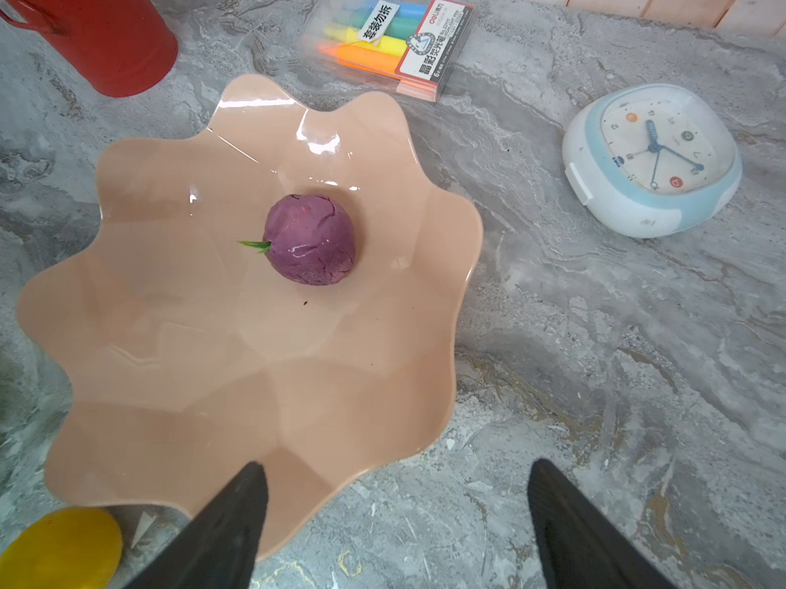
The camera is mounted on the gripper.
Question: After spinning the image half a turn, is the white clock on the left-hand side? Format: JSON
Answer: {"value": "yes"}

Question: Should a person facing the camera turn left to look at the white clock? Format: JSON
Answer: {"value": "yes"}

